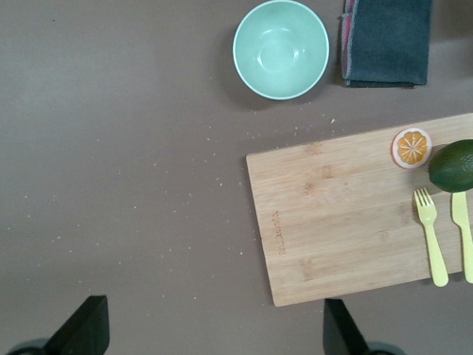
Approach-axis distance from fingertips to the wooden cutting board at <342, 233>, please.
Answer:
368 mm
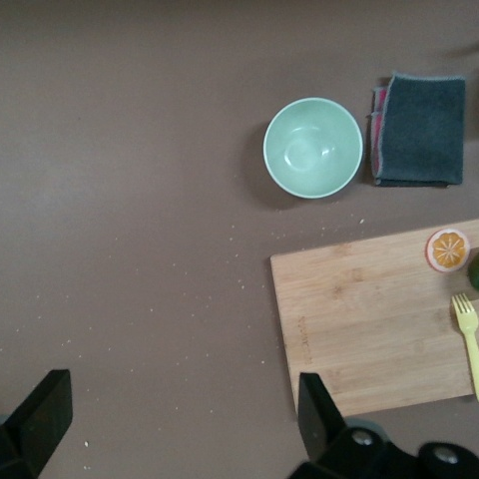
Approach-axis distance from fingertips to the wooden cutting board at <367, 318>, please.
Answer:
347 mm
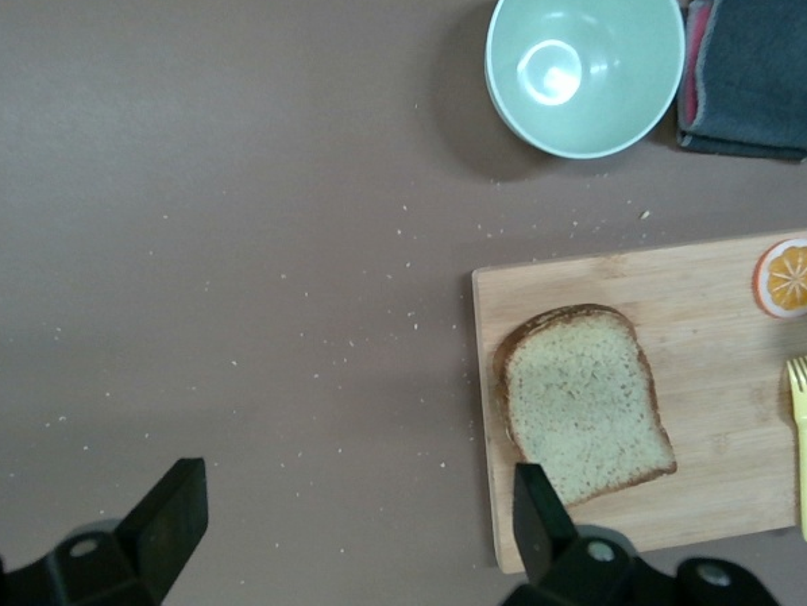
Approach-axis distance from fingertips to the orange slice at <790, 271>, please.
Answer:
214 mm
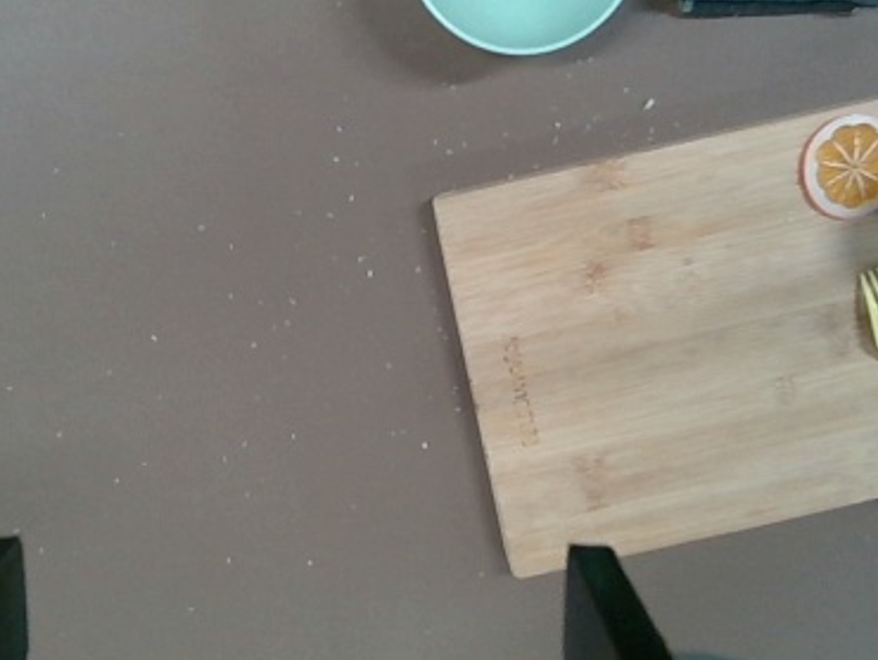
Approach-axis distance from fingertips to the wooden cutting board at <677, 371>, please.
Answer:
360 mm
